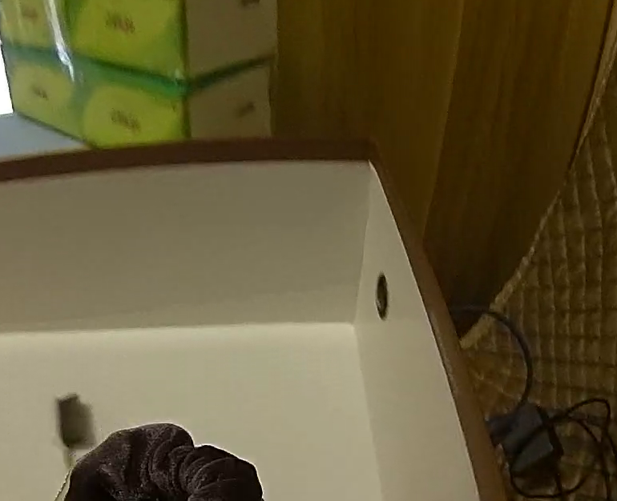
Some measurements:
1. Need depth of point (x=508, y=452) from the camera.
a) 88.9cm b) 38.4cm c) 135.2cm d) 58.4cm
d
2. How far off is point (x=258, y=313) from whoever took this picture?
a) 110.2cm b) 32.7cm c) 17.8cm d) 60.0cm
b
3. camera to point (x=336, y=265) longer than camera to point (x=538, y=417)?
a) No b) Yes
a
